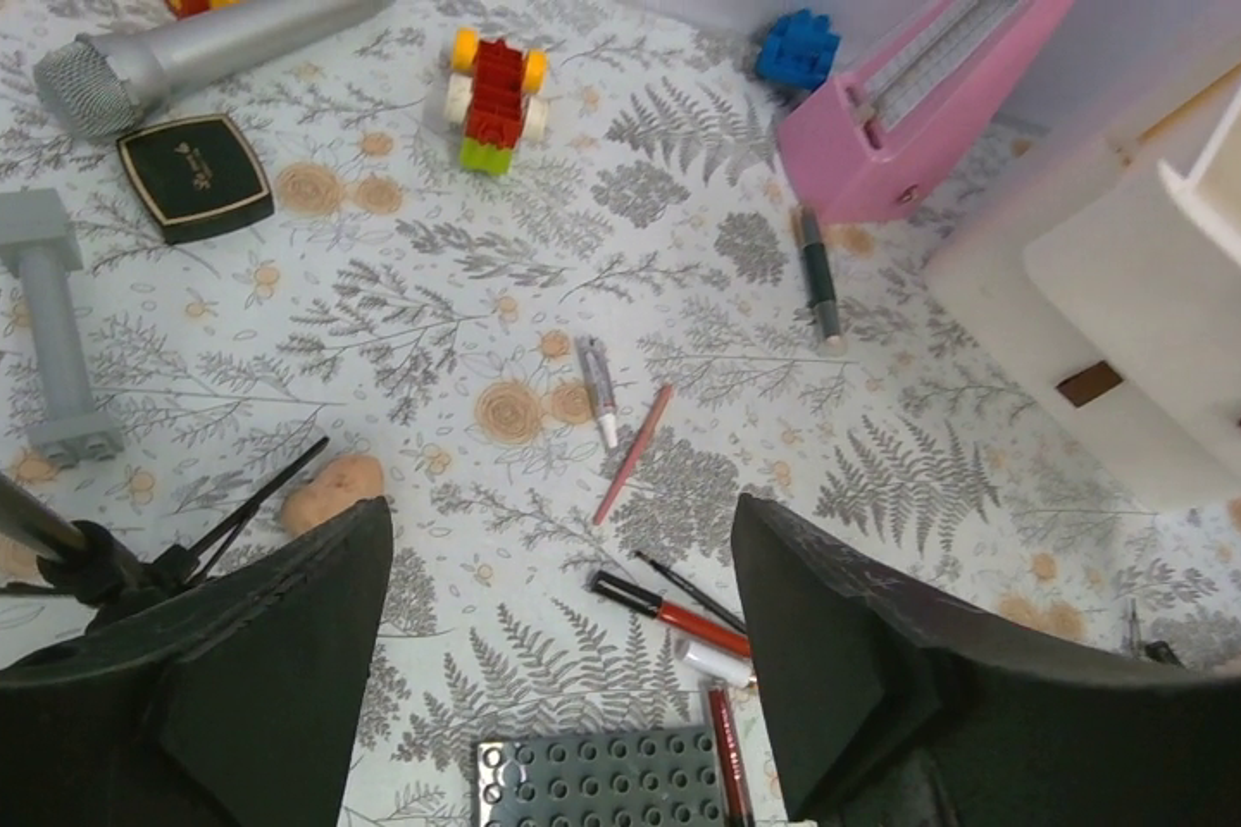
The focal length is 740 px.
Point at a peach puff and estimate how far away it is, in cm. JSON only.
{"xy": [330, 488], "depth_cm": 35.4}
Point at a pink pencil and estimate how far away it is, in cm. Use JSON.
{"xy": [635, 452], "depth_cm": 44.6}
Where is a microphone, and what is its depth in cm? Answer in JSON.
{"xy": [169, 52], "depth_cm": 41.0}
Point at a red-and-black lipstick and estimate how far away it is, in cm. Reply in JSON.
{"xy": [679, 610], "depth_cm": 40.8}
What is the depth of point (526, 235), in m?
0.48
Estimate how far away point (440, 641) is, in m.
0.38
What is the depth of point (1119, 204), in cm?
34.7
